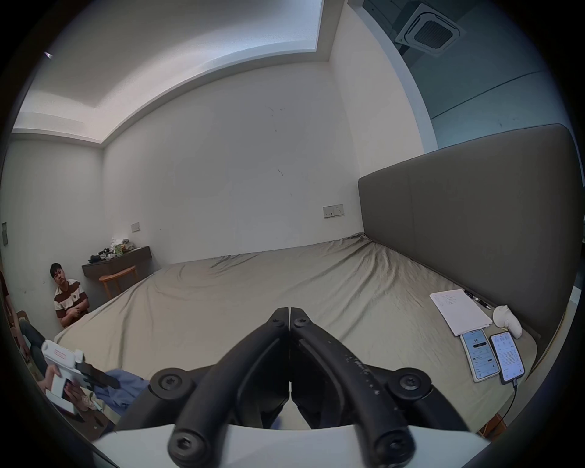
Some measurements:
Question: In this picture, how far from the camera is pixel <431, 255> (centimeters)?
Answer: The depth is 59.0 centimeters.

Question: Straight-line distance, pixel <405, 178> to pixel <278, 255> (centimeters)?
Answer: Roughly 100.6 centimeters.

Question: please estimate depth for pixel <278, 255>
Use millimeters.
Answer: Looks like 1327 millimeters.

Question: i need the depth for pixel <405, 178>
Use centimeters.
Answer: 69.2 centimeters.

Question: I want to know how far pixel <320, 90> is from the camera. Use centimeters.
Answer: Roughly 126.7 centimeters.

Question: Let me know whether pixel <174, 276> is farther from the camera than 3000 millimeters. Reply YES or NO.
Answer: NO

